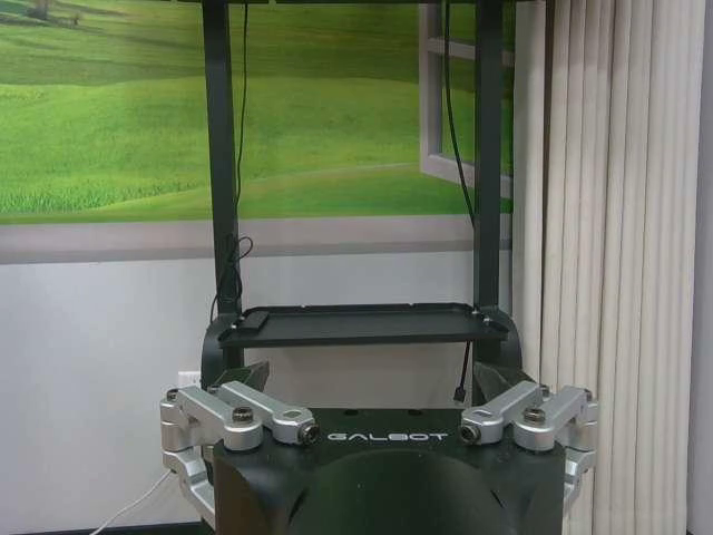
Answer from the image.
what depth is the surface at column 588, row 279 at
~87.2 cm.

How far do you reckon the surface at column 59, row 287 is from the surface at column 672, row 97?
~132.2 cm.

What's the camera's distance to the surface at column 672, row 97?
~84.5 cm.

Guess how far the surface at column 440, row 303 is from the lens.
~95.3 cm.

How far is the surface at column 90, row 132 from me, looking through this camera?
~91.0 cm.

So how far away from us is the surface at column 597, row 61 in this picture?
~83.3 cm.

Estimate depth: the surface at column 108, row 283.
~95.0 cm.

